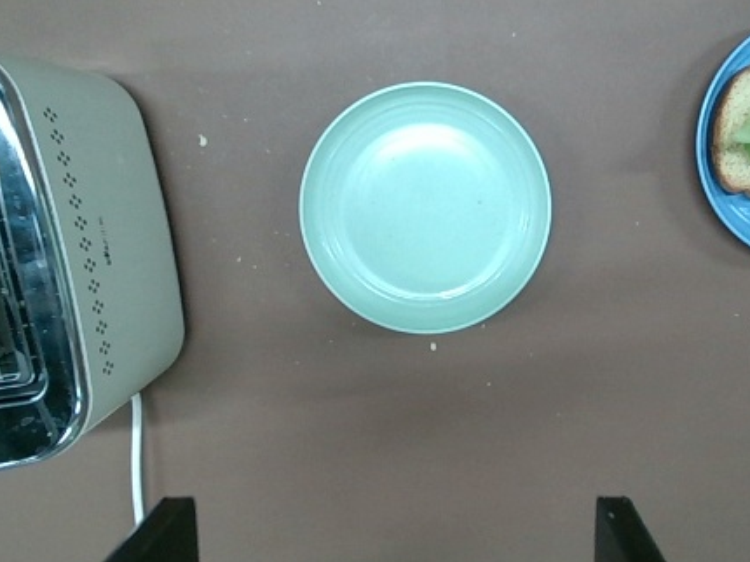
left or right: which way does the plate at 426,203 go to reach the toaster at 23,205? left
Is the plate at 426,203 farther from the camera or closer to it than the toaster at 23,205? farther
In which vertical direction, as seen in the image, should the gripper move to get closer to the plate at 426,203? up
